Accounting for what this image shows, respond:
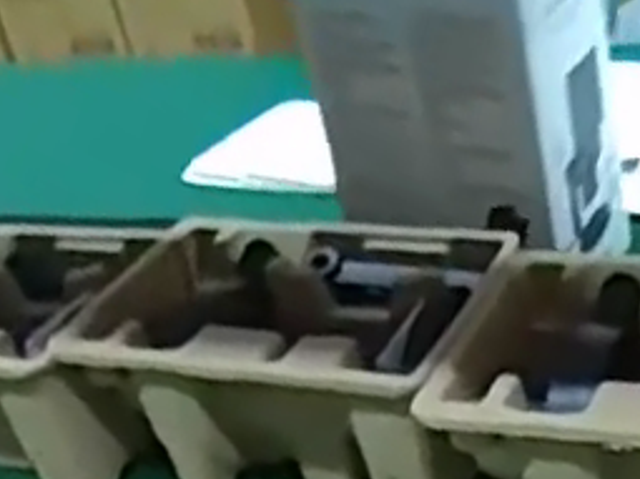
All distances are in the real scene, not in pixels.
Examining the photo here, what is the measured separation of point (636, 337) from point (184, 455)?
267mm

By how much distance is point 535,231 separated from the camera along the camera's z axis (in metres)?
0.83

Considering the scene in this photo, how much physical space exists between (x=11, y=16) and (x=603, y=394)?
2.00 m

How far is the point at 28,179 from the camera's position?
227.2 cm

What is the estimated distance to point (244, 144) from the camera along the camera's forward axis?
1.24 metres

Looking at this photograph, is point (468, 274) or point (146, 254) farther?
point (146, 254)

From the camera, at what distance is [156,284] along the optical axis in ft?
2.71

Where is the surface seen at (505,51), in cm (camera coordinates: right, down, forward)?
(10.6, -10.8, 79.6)

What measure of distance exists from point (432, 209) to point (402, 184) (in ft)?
0.09

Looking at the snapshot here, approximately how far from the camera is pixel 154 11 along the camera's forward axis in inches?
93.78

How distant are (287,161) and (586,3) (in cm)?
43.2

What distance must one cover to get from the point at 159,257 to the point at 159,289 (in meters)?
0.02

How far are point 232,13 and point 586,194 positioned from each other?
1.51 meters

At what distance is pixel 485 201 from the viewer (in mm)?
834

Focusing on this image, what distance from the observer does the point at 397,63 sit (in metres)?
0.82

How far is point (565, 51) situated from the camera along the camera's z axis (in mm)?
813

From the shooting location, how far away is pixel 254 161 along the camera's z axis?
122.0 cm

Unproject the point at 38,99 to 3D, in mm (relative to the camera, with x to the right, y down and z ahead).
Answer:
(-428, -218, 2227)

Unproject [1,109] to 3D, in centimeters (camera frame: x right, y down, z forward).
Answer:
(-49.0, -20.5, 225.8)
